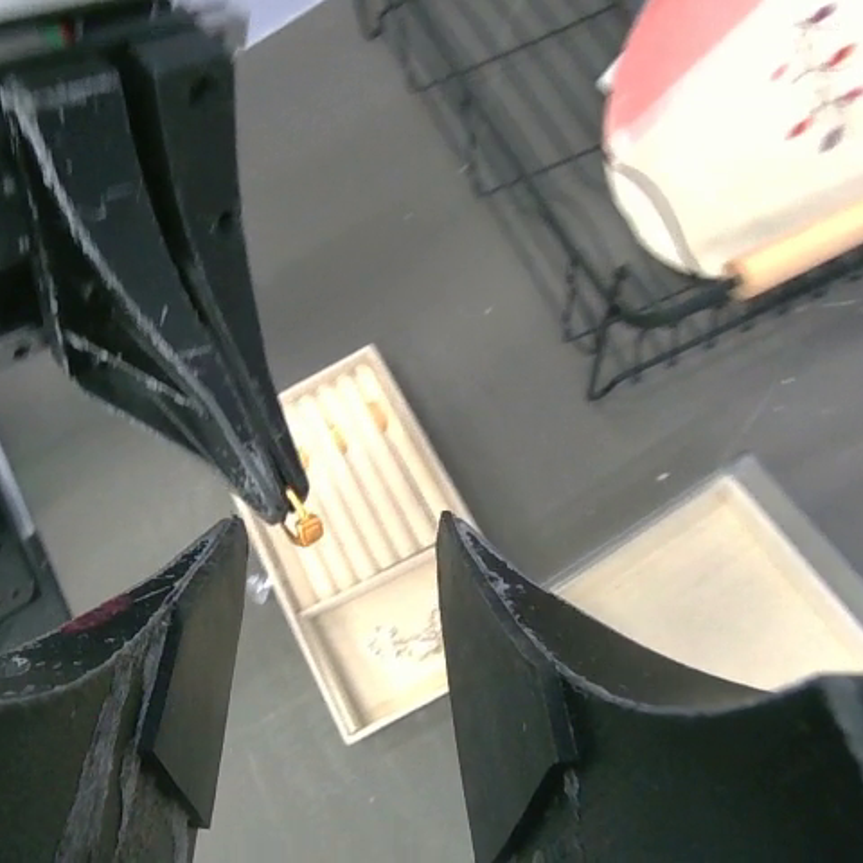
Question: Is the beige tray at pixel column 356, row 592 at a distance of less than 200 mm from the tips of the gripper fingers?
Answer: no

